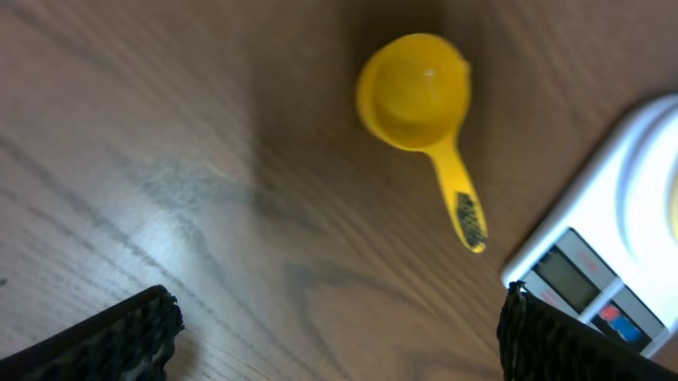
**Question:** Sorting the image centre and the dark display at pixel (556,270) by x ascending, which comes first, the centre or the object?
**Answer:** the centre

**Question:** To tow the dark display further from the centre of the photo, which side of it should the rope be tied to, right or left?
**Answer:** right

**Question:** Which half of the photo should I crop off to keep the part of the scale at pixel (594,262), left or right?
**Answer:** left

